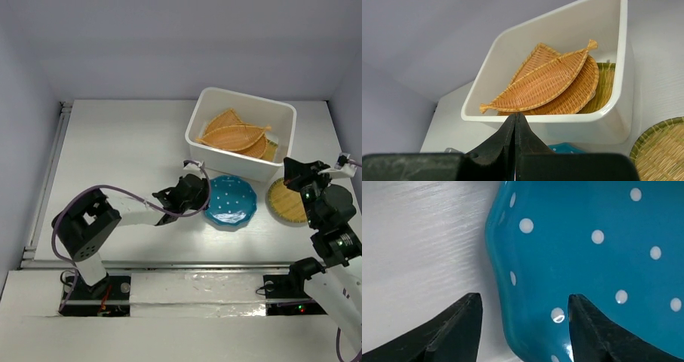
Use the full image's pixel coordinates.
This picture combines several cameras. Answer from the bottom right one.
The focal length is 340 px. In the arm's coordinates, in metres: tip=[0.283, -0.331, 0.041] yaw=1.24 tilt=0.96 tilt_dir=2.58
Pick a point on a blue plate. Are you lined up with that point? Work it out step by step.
Blue plate: at (652, 219)
Where the gripper would land, going straight down: (515, 297)
Offset right in the picture ≈ 0.083 m
Offset up in the picture ≈ 0.042 m
Picture right, in the arm's axes = (cos(yaw), sin(yaw)) = (cos(1.24), sin(1.24)) = (0.325, 0.946)
Picture up, in the arm's axes = (-sin(yaw), cos(yaw)) = (-0.946, 0.325)
Move = offset right × picture right + offset up × picture up = 0.083 × (0.325, 0.946) + 0.042 × (-0.946, 0.325) = (-0.013, 0.092) m
Goal = tip + move = (0.283, -0.331) + (-0.013, 0.092) = (0.270, -0.239) m
Distance to move = √((-0.013)² + 0.092²) = 0.093 m
Lined up (within 0.02 m)? 0.093 ≥ 0.02, so no
